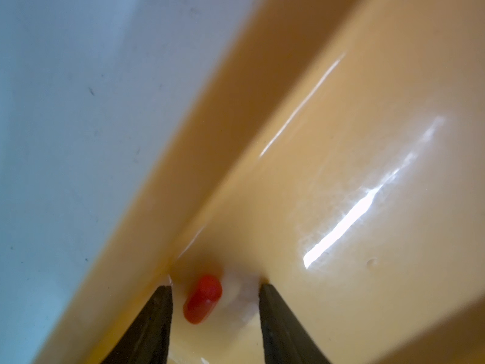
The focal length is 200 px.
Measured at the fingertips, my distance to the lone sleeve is 0.7 centimeters.
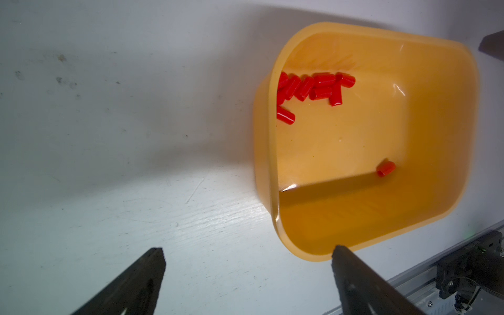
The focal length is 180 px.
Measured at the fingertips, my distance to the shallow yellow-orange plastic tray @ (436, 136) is 26.6 centimeters.
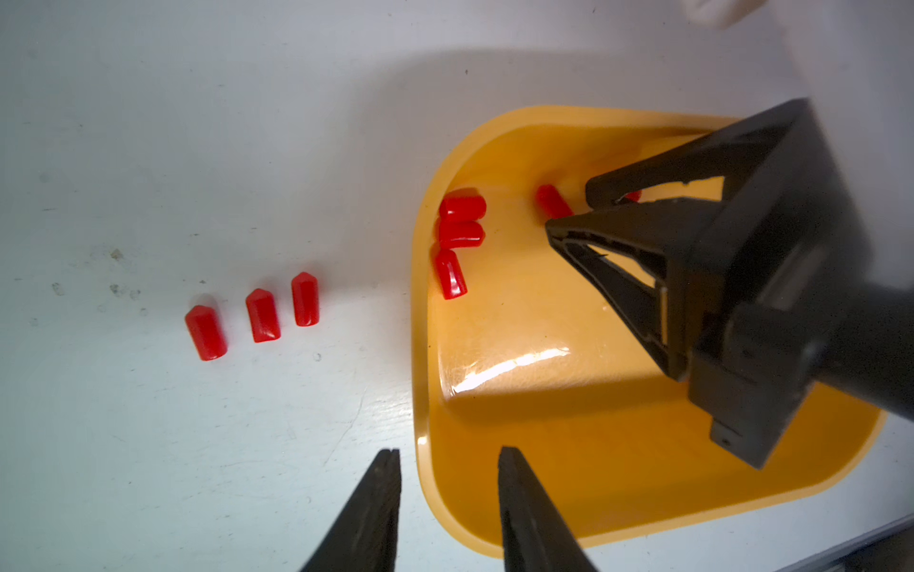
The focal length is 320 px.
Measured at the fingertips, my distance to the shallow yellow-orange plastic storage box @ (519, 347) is 10.0 centimeters.
